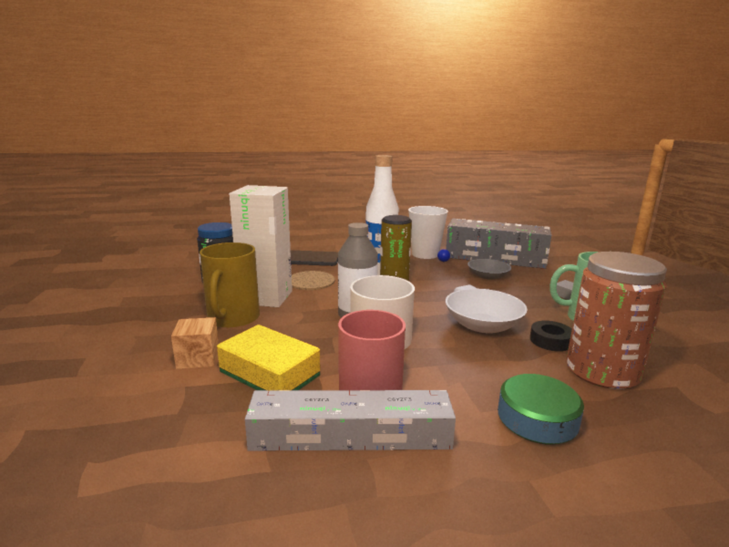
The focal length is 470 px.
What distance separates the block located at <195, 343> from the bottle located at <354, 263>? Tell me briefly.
Looks like 24.9 cm.
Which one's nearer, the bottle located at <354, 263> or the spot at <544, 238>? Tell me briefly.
The bottle located at <354, 263>.
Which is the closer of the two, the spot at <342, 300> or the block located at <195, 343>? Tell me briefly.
Should be the block located at <195, 343>.
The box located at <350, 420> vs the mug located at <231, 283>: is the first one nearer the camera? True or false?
true
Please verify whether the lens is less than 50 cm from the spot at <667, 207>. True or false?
false
